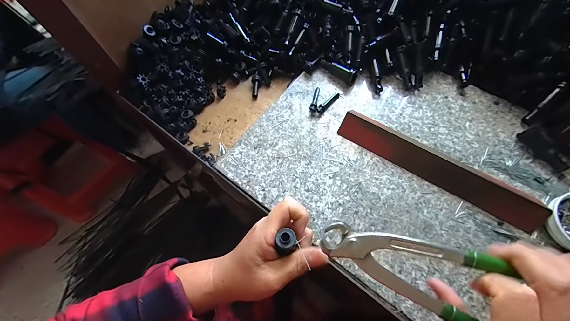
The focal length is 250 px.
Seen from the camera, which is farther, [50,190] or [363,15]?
[50,190]

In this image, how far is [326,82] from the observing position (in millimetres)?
420

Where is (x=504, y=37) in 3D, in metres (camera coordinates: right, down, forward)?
(0.323, -0.181, 0.369)

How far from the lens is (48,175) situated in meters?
1.08

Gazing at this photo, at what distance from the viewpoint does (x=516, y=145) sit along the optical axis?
13.93 inches

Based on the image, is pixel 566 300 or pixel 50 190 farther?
pixel 50 190

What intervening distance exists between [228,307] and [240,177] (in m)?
0.23

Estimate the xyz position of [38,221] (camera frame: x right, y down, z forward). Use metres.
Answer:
(-1.105, 0.272, 1.123)

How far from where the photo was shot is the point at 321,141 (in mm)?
370

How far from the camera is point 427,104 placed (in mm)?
391

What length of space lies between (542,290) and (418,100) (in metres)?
0.30

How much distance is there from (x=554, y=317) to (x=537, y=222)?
0.21m

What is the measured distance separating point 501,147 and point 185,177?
1.20m

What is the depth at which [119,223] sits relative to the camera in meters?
1.16

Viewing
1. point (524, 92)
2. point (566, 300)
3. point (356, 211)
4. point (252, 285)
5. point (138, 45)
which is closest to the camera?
point (566, 300)

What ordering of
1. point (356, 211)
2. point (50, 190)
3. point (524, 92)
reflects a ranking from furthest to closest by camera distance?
point (50, 190)
point (524, 92)
point (356, 211)

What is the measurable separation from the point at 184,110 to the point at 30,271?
1.32 m

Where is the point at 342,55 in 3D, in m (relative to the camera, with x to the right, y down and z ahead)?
(0.096, -0.176, 0.420)

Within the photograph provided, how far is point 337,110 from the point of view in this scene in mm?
393

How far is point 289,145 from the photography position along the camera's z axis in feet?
1.21

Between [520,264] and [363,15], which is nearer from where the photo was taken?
[520,264]

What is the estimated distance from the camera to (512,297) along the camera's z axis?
15.4 centimetres

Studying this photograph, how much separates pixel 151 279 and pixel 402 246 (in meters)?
0.25
